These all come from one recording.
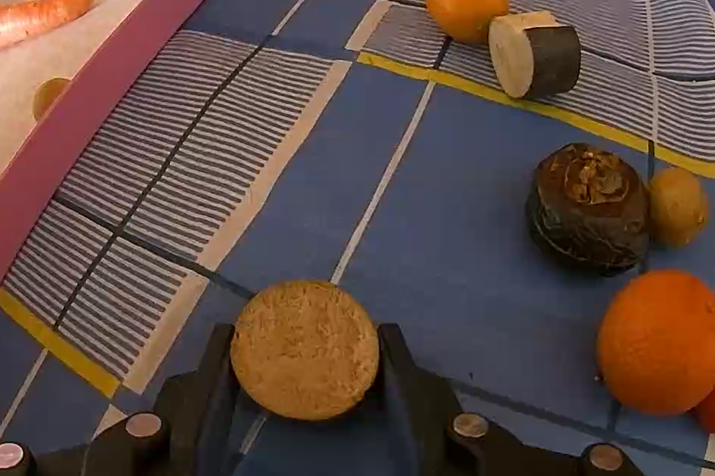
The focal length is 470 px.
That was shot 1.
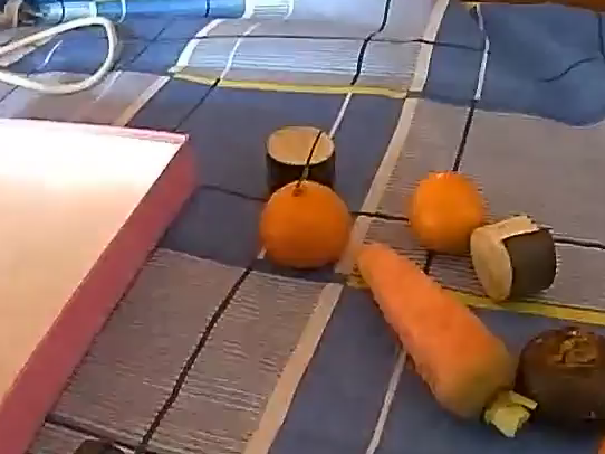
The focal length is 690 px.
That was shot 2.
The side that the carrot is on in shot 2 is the right.
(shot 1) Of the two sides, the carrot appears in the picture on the left.
